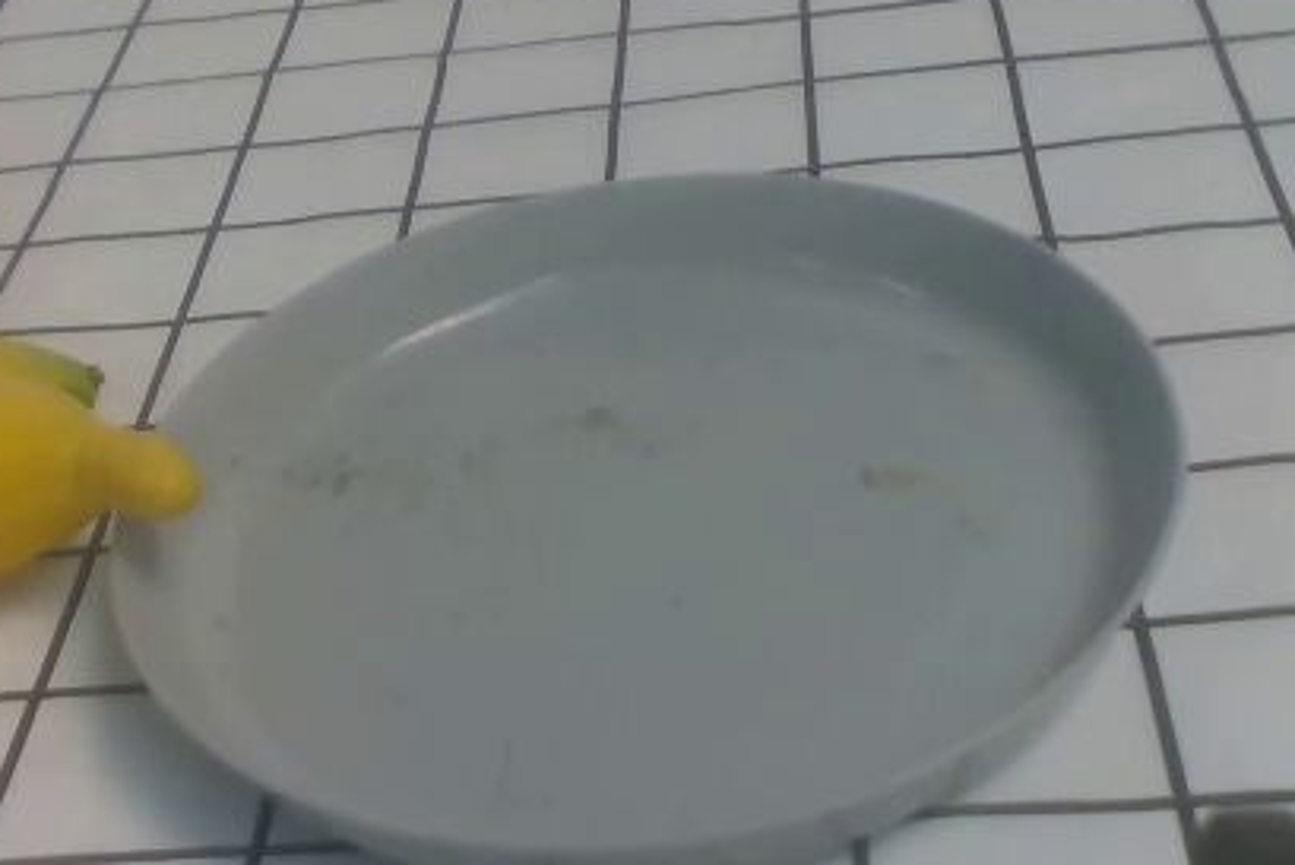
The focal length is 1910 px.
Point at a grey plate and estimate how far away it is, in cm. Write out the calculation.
Pixel: (641, 518)
Edge pixels: (117, 623), (1182, 445)
Size in pixels = sqrt((1182 - 117)^2 + (623 - 445)^2) = 1080 px
Actual size: about 18.6 cm
Depth = focal length * actual size / size in pixels = 1910 * 18.6 / 1080 = 32.9 cm
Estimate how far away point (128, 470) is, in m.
0.344
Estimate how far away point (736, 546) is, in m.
0.347
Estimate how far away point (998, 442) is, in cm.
35.6
